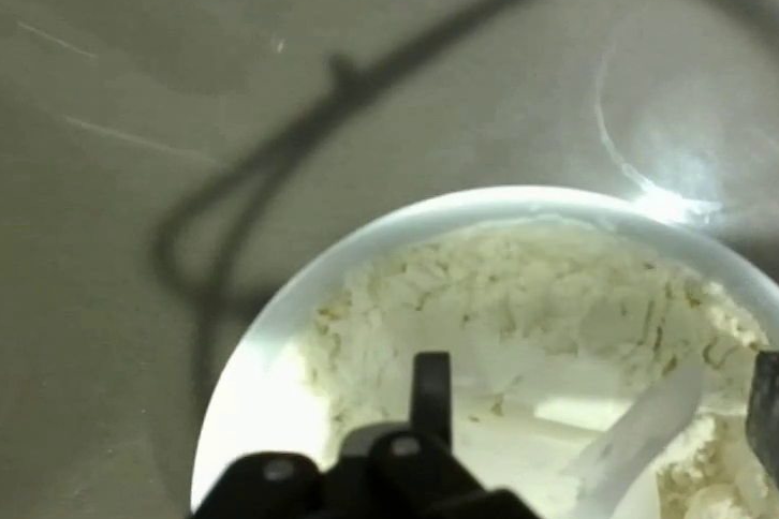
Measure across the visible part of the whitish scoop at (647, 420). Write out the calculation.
Real size ≈ 4.9 cm
Opposite edges: (568, 517), (699, 359)
Size in pixels = √((699 − 568)² + (517 − 359)²) = 205 px
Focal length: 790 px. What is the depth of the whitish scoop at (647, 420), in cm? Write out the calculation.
Distance = focal length × real size / size in pixels = 790 × 4.9 / 205 = 18.9 cm
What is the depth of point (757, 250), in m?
0.240
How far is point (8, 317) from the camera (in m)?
0.281
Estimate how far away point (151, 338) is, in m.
0.273
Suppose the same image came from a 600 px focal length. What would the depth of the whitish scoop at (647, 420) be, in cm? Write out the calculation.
Distance = focal length × real size / size in pixels = 600 × 4.9 / 205 = 14.3 cm
